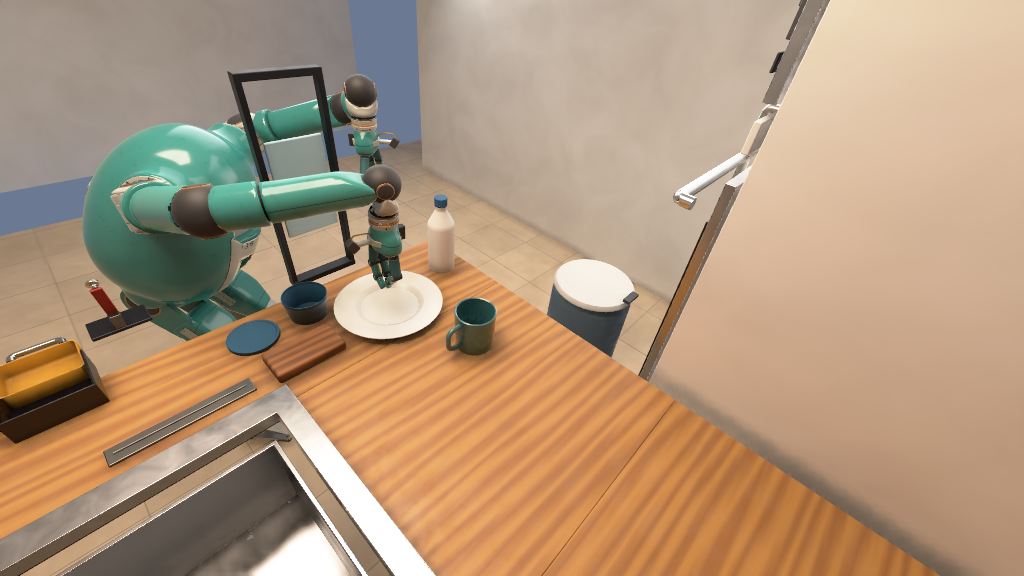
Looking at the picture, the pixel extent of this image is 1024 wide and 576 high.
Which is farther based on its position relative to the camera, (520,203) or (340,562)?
(520,203)

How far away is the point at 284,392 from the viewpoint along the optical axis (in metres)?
0.757

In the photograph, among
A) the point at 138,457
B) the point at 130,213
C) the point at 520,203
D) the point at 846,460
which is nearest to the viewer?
the point at 138,457

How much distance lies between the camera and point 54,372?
76.1 cm

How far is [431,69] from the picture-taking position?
3.192 meters

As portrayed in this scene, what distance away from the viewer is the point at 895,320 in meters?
0.584

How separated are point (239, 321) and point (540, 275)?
194.0 centimetres

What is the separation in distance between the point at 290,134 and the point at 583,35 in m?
1.743

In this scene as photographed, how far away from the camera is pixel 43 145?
9.376ft

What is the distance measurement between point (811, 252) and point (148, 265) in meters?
1.429

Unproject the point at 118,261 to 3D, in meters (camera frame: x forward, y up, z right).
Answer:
(1.032, 0.066, -0.982)

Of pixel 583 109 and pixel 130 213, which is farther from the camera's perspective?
pixel 583 109

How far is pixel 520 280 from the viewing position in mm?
2619

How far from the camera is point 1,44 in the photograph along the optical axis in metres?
2.530

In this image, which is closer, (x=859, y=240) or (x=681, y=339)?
(x=859, y=240)

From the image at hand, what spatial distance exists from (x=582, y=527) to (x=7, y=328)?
2.807m

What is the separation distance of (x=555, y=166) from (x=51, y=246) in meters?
3.076

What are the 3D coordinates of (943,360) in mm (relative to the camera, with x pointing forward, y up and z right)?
(565, -99, 590)

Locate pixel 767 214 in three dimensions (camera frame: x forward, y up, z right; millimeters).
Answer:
(639, 114, 395)

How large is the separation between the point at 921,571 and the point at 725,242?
59.3 cm

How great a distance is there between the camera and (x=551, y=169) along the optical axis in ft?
9.183

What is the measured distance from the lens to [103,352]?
1891mm

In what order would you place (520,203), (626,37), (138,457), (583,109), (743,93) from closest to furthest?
(138,457) < (743,93) < (626,37) < (583,109) < (520,203)
